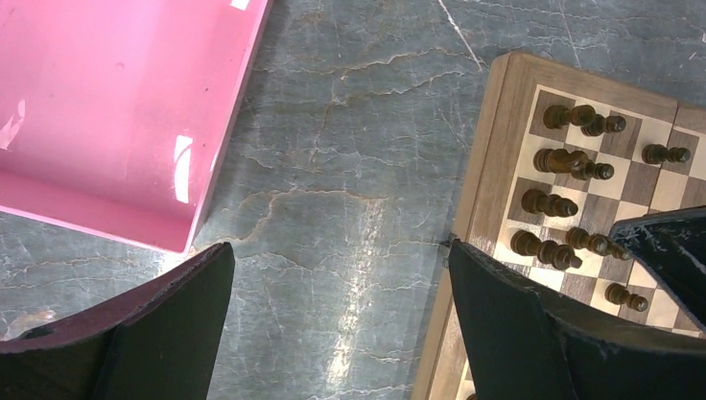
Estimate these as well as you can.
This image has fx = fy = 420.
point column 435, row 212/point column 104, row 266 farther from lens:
Point column 435, row 212.
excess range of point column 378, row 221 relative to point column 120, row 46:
2.2 in.
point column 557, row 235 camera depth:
12.0 in.
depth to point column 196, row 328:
4.3 in.
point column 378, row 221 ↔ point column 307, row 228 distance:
2.0 in.
